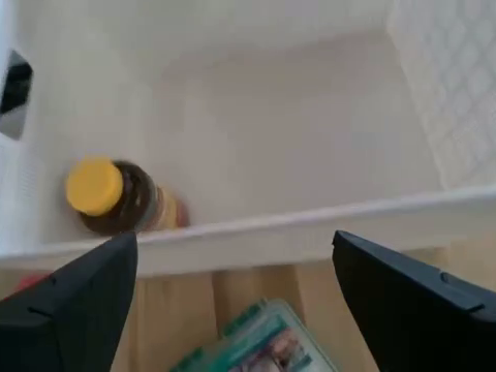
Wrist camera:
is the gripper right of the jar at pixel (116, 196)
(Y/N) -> Y
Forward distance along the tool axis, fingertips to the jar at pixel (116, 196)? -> 156 millimetres or so.
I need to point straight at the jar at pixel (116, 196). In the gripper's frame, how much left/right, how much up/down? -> Go 86 millimetres to the left and 47 millimetres down.
